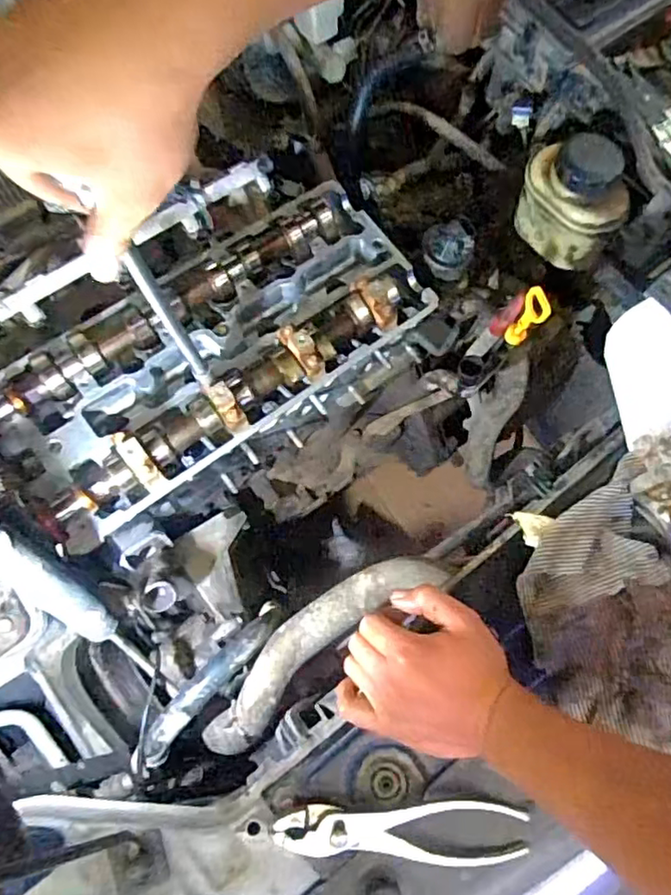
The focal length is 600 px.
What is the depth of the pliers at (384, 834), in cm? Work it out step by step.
Opposite edges: (274, 822), (527, 822)
True span across the view ≈ 18.9 cm
Span in pixels = 527 − 274 = 253 px
Depth = focal length × true span ÷ span in pixels = 600 × 18.9 ÷ 253 = 44.8 cm
